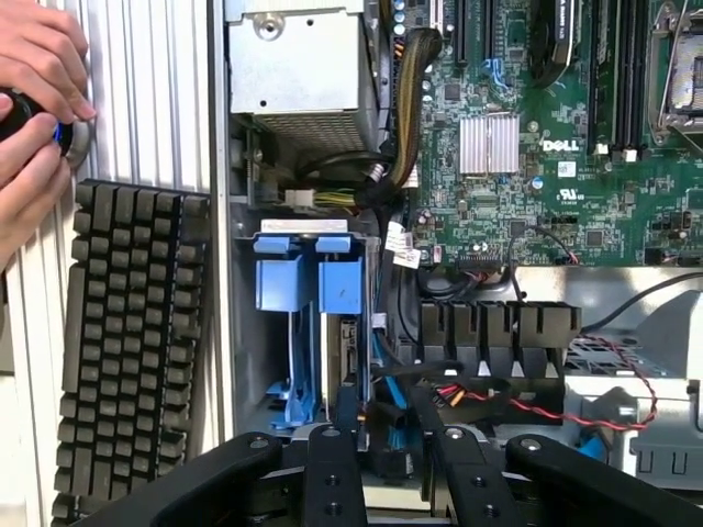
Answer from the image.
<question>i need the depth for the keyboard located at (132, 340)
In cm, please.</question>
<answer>37.4 cm</answer>
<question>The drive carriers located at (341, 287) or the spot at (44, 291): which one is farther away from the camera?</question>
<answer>the spot at (44, 291)</answer>
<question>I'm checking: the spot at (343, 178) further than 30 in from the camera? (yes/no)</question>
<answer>no</answer>
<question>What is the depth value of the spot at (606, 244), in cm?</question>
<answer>33.5 cm</answer>
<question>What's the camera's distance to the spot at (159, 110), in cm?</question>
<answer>39.1 cm</answer>
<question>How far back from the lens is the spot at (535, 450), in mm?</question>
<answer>97 mm</answer>
